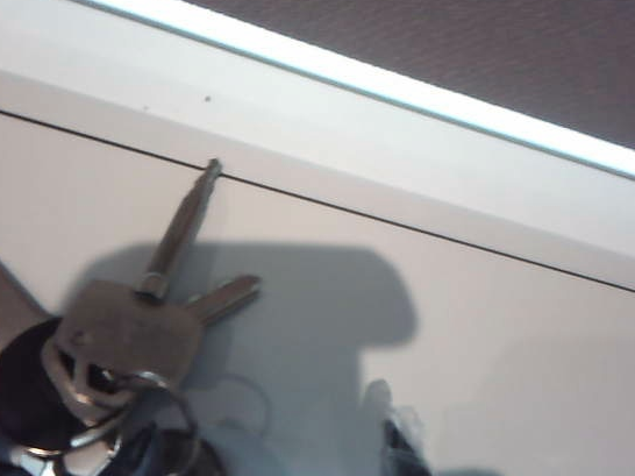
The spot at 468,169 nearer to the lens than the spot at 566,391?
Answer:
No
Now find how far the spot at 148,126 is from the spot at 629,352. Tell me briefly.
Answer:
Around 6.2 inches, point to point.
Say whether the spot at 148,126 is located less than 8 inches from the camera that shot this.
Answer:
Yes
